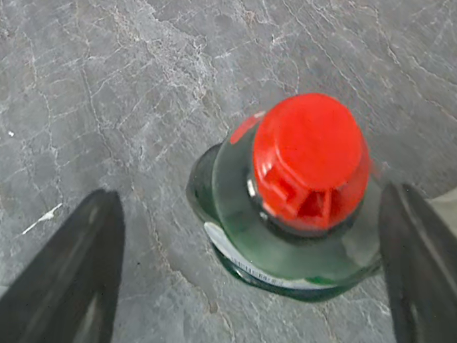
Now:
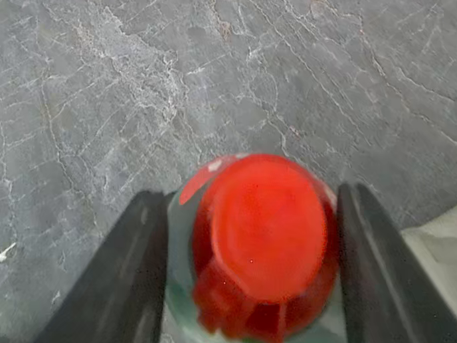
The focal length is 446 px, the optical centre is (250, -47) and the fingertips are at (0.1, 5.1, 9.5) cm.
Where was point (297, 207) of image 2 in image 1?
[339, 126]
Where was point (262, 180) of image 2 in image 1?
[311, 107]
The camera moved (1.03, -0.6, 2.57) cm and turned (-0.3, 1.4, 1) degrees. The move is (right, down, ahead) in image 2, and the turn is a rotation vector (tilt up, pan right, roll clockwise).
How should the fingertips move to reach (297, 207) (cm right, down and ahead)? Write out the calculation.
Match in image 1: (339, 126)
Lens distortion: small
With the camera's turn undone = (339, 126) rotated by (0.3, -1.4, -1) degrees = (331, 121)
Parallax in y = 121 - 207 = -86 px
Pixels from centre = 121 - (-47) = 168 px
Depth = (focal length · move down - pixels from centre · move ahead) / parallax = (446 · (-0.6) - 168 · 2.57) / (-86) = (-267.6 - 431.76) / (-86) = -699.36 / (-86) = 8.1 cm
Right of the camera ≈ 0.9 cm
Down from the camera ≈ 4.3 cm
From the fingertips = (right, down, depth) - fingertips = (0.9, 4.3, 8.1) - (0.1, 5.1, 9.5) = (0.8, -0.8, -1.4) cm
Would the fingertips close on that exact spot? maybe
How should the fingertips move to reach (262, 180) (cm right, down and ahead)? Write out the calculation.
Match in image 1: (311, 107)
Lens distortion: small
With the camera's turn undone = (311, 107) rotated by (0.3, -1.4, -1) degrees = (302, 103)
Parallax in y = 103 - 180 = -77 px
Pixels from centre = 103 - (-47) = 150 px
Depth = (focal length · move down - pixels from centre · move ahead) / parallax = (446 · (-0.6) - 150 · 2.57) / (-77) = (-267.6 - 385.5) / (-77) = -653.1 / (-77) = 8.5 cm
Right of the camera ≈ 0.2 cm
Down from the camera ≈ 4.0 cm
From the fingertips = (right, down, depth) - fingertips = (0.2, 4.0, 8.5) - (0.1, 5.1, 9.5) = (0.1, -1.1, -1.0) cm
Would the fingertips close on that exact spot? maybe
